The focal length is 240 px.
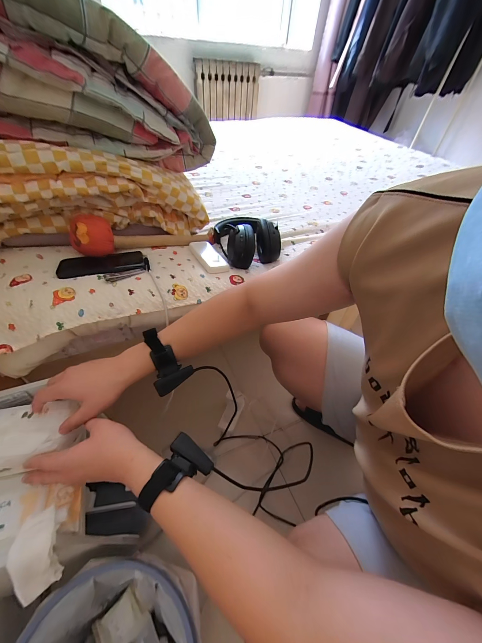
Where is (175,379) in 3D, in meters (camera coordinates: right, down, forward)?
(-0.117, 0.104, 0.428)

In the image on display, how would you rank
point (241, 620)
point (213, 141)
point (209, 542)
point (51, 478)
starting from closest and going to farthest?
point (241, 620), point (209, 542), point (51, 478), point (213, 141)

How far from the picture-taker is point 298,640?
0.621 feet

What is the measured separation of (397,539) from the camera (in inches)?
11.12

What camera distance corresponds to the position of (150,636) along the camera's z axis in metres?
0.382

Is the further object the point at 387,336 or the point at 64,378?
the point at 64,378

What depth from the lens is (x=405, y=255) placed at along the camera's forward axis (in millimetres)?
224

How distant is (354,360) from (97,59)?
0.755m

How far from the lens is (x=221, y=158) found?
139.9 centimetres

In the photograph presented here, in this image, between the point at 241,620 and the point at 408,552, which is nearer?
the point at 241,620

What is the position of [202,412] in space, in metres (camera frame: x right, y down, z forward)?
(-0.132, 0.314, 0.819)

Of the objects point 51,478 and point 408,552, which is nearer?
point 408,552

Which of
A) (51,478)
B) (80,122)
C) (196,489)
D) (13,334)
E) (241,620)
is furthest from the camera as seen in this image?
(80,122)

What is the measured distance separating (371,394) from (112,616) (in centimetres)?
59.9

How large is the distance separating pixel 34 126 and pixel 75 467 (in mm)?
599

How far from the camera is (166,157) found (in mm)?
600

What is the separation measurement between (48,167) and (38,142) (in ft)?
0.206

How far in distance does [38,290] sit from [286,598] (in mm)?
557

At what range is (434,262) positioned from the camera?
0.206 m

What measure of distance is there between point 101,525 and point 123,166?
2.575 feet

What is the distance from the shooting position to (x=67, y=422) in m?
0.375

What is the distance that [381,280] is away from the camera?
248mm

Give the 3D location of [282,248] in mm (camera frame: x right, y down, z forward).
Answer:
(116, -200, 686)
